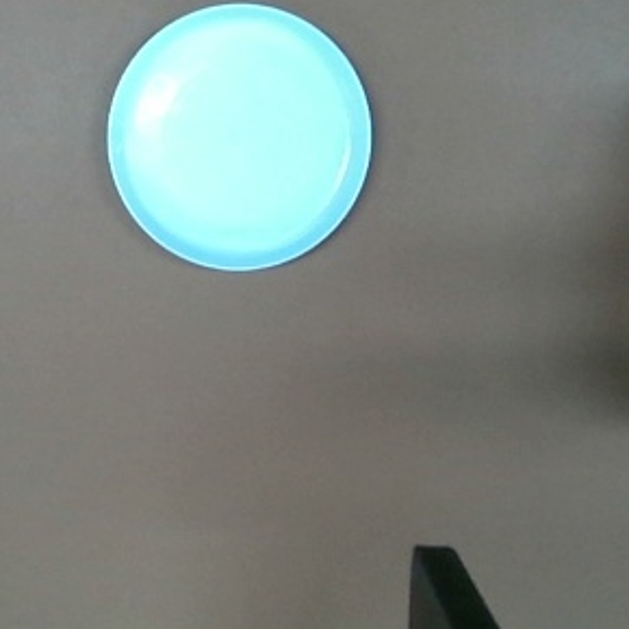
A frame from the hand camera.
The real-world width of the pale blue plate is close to 184 mm.
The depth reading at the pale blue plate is 602 mm.
